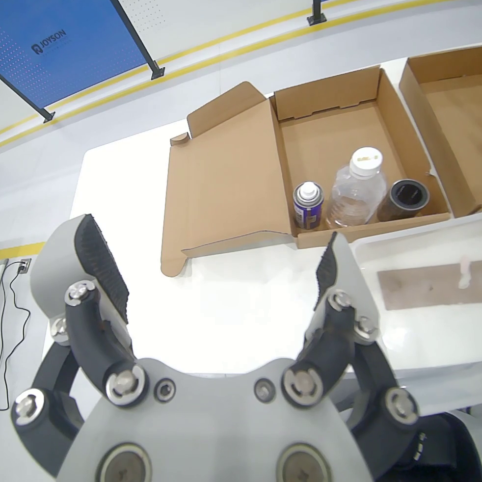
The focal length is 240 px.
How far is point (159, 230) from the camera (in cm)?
52.4
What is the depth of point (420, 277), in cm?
34.3
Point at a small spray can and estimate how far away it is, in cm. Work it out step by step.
Position in the image: (308, 204)
Edge pixels: (293, 205), (322, 205)
Apparent span = 322 - 293 = 29 px
Physical span ≈ 4.2 cm
Distance from the camera = focal length × physical span / apparent span = 240 × 4.2 / 29 = 34.8 cm
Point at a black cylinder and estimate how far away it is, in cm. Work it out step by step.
Position in the image: (408, 198)
Edge pixels: (399, 180), (405, 218)
Apparent span = √((405 - 399)² + (218 - 180)²) = 38 px
Physical span ≈ 5.7 cm
Distance from the camera = focal length × physical span / apparent span = 240 × 5.7 / 38 = 36.0 cm
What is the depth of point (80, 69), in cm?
222.7
